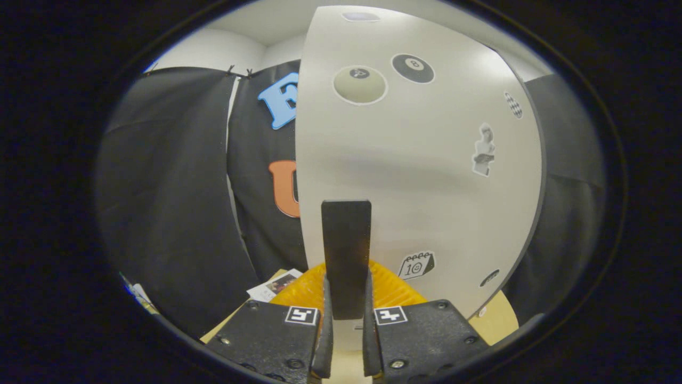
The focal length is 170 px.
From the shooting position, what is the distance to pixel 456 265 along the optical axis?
180mm

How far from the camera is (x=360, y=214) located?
0.113 m

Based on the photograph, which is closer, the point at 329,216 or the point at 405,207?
the point at 329,216

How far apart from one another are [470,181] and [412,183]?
0.257ft

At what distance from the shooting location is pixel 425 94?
14.3 cm

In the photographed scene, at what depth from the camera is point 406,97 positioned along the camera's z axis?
0.145m

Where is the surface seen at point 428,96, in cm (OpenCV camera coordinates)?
(9.2, -12.4, 14.3)

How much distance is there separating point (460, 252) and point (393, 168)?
15.8 cm

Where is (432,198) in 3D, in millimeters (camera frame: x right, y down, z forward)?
(92, 5, 166)

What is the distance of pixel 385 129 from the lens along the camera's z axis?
15.2cm

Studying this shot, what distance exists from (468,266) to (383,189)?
7.49 inches

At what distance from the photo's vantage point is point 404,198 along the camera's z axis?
0.537ft

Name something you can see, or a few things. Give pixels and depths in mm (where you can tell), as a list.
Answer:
- small printed card (274, 286)
- white shoe cabinet door (426, 176): 162 mm
- black upright handle (346, 251)

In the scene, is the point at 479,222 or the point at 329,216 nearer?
the point at 329,216

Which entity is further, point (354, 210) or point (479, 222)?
point (479, 222)

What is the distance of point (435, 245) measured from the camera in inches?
6.87

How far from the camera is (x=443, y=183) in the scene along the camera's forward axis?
0.536ft

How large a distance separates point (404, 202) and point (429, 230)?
1.97 inches
